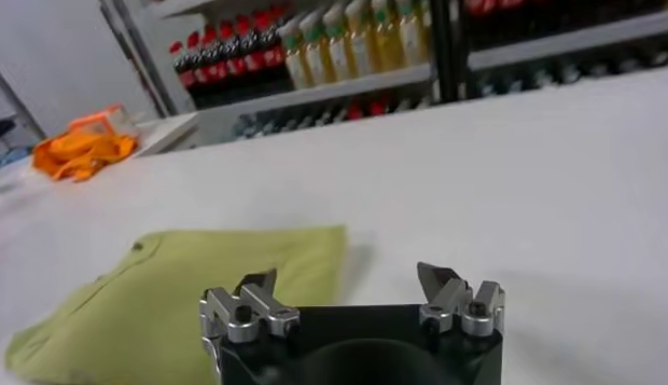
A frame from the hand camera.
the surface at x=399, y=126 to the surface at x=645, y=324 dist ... 38.5 centimetres.
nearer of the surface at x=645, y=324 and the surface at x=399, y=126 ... The surface at x=645, y=324.
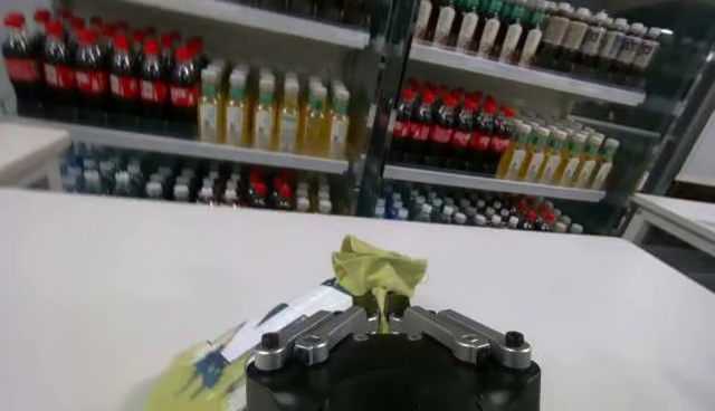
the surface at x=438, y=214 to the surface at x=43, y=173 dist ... 106.5 centimetres.
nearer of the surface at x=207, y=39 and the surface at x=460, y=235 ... The surface at x=460, y=235.
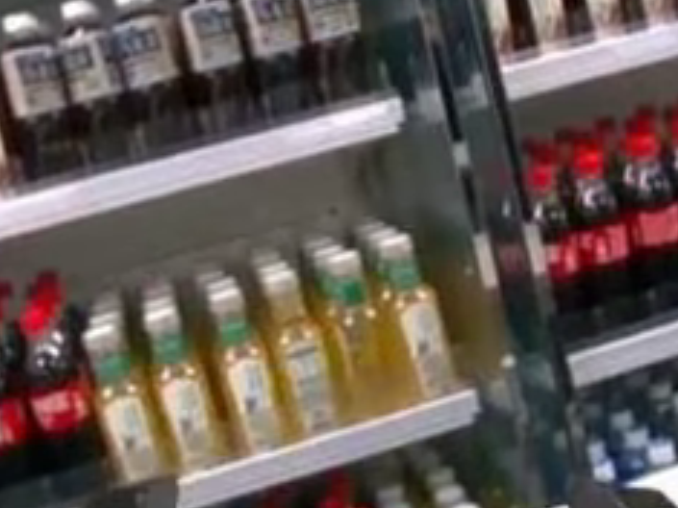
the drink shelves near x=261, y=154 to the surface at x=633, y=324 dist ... 51.2 centimetres.
